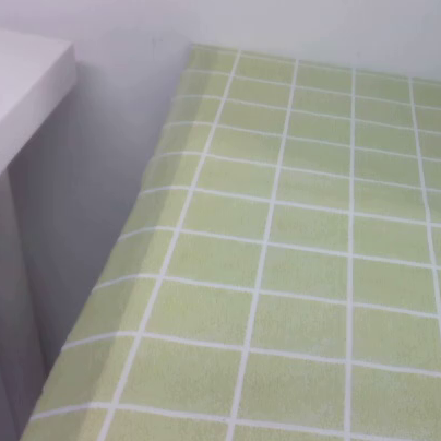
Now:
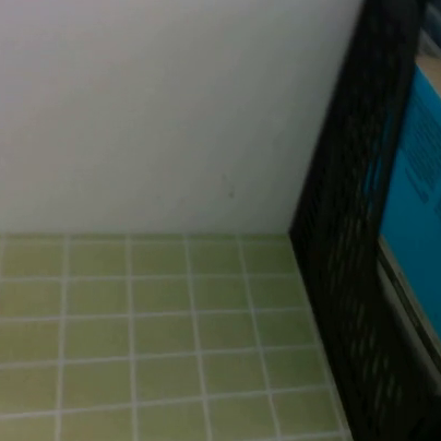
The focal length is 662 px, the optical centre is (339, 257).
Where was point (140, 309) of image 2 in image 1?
[424, 127]
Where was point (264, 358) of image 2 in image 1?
out of view
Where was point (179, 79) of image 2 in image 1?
out of view
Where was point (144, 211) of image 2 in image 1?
[432, 50]
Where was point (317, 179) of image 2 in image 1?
out of view
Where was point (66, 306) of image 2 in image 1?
[355, 112]
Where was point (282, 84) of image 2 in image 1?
out of view
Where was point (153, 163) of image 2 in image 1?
out of view
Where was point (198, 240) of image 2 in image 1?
out of view
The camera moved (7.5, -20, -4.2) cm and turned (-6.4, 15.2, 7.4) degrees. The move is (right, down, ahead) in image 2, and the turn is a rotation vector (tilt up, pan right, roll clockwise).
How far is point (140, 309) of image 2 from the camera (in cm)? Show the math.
Match in image 1: (424, 127)
Lens distortion: small
Without the rotation = (424, 127) rotated by (6.4, -15.2, -7.4) degrees = (224, 48)
Disparity in y = 48 - 309 = -261 px
Pixels from centre = 48 - 257 = -209 px
Depth = (focal length * move down - pixels from centre * move ahead) / disparity = (662 * (-20) - (-209) * (-4.2)) / (-261) = (-13240 - 877.8) / (-261) = -14117.8 / (-261) = 54.1 cm
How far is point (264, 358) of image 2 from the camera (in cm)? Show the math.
Match in image 1: out of view, so can't triangulate
Depth by eye: about 53.4 cm
